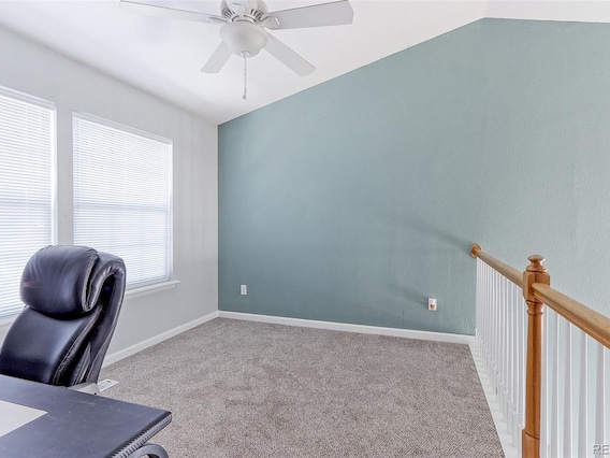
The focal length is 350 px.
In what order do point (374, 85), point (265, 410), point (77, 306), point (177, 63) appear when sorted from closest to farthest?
point (77, 306), point (265, 410), point (177, 63), point (374, 85)

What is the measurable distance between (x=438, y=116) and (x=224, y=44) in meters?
2.19

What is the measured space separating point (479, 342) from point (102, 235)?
3363 mm

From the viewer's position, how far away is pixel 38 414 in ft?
3.10

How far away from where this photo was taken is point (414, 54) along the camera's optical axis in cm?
341

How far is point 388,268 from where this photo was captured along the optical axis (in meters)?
3.57

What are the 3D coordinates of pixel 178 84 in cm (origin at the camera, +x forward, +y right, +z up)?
(318, -114, 131)

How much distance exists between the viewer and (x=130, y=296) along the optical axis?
3.09 m

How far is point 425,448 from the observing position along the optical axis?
72.1 inches

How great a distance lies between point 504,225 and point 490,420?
1807 millimetres

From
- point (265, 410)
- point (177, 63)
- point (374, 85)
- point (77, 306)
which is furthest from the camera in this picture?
point (374, 85)

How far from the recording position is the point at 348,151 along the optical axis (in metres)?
3.67

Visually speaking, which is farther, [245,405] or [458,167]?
[458,167]

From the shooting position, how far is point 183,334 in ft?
12.0

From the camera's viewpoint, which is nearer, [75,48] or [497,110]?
[75,48]

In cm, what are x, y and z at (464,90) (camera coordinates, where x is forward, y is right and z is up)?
(327, 154, 133)

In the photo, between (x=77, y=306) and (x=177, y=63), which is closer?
(x=77, y=306)

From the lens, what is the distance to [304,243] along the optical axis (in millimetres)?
3888

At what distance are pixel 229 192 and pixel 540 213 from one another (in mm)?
3299

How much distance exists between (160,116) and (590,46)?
13.1 feet

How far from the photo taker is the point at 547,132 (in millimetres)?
3062

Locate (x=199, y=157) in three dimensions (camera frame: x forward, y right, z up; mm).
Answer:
(3973, -1194, 811)

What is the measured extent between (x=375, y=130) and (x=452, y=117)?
0.75 meters
